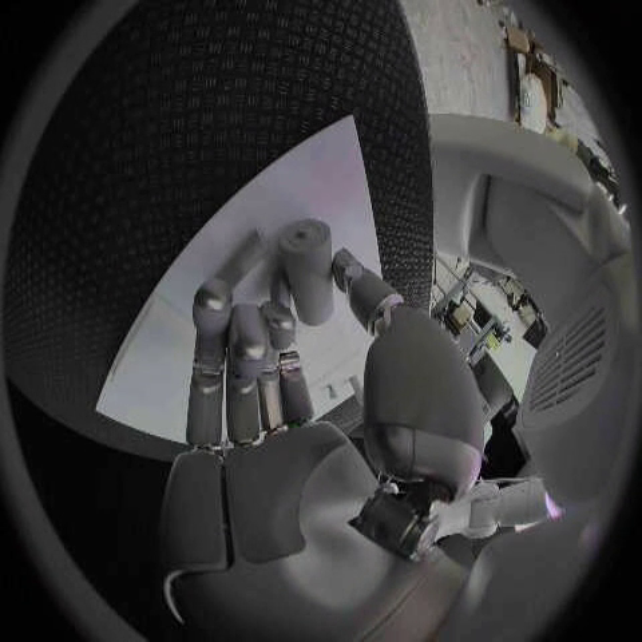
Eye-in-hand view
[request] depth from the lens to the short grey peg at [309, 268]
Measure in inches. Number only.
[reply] 5
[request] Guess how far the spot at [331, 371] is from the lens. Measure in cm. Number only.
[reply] 28
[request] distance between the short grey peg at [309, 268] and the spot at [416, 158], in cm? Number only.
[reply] 13
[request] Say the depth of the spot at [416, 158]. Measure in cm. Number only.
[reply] 13
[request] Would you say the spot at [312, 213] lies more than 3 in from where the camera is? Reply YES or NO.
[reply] YES
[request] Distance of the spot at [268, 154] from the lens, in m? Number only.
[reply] 0.09
